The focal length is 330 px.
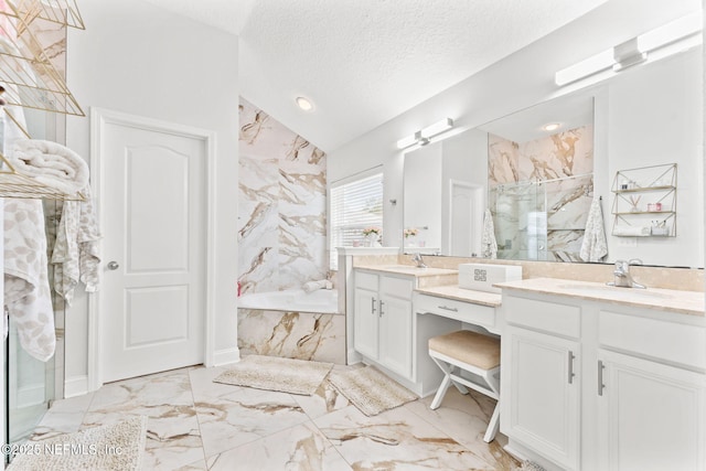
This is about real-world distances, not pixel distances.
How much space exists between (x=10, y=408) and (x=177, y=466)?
0.89m

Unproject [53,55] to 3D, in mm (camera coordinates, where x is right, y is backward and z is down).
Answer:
(-2071, -2268, -1243)

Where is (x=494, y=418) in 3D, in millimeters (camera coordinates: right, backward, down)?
(768, -1776, 992)

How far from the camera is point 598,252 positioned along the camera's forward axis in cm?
183

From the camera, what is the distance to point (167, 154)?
2.69 meters

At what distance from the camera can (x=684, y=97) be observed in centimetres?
152

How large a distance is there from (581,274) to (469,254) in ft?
2.53

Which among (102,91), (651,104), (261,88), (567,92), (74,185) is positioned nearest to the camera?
(74,185)

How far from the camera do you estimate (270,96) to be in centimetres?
388

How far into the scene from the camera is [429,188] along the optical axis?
2900mm

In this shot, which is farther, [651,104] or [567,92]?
[567,92]

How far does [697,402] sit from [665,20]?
174 cm

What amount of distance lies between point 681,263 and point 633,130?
69cm

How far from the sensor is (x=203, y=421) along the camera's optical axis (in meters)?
1.93

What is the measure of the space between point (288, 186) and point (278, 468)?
3.37 m

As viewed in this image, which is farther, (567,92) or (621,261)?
(567,92)

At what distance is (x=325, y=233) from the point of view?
4672mm

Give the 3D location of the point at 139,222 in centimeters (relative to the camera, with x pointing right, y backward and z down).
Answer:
(-168, -257, -10)

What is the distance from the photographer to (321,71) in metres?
3.16

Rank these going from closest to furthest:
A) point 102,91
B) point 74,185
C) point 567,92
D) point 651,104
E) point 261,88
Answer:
point 74,185 < point 651,104 < point 567,92 < point 102,91 < point 261,88

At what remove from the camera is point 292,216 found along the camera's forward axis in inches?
174

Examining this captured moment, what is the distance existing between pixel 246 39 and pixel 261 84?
678 millimetres
